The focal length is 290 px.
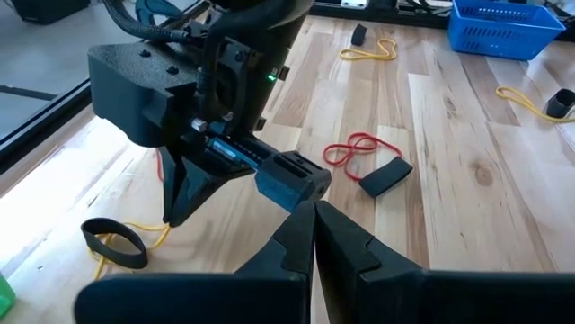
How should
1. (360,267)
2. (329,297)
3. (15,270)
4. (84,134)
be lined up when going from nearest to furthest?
(360,267) → (329,297) → (15,270) → (84,134)

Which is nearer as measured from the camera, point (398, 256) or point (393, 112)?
point (398, 256)

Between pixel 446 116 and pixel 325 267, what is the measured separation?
0.354 m

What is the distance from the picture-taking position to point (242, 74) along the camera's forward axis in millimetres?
161

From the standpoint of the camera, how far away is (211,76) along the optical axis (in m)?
0.157

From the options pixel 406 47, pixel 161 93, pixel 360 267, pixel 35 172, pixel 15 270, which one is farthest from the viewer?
pixel 406 47

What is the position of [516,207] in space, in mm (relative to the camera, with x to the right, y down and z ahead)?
(213, 40, 271)

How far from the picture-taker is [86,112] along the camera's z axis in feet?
1.175

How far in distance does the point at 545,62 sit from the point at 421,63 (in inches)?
8.32

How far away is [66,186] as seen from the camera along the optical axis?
0.276 metres

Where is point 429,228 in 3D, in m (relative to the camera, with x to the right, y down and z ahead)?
(0.122, 0.056, 0.253)

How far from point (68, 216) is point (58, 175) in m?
0.059

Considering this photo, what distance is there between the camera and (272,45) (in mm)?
166

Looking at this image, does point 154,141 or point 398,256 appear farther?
point 154,141

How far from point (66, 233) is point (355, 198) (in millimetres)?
253

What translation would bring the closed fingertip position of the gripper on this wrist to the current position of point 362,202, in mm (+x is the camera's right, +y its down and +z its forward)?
(58, 16, 163)

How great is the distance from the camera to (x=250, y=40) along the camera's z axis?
0.156 m

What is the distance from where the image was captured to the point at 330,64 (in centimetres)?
45.8

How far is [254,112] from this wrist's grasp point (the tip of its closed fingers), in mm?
97

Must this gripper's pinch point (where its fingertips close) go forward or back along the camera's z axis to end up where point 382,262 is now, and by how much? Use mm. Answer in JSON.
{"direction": "back", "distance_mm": 48}

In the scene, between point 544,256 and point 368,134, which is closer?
point 544,256

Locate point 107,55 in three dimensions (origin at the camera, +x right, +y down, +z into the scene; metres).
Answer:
(-0.101, -0.060, 0.159)

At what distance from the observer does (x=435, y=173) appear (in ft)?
0.983

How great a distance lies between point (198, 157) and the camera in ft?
0.638

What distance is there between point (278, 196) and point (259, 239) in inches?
3.71

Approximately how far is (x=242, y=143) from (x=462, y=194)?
0.224 m

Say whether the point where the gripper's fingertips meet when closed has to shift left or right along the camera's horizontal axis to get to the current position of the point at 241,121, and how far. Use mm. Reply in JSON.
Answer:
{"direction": "left", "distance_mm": 40}
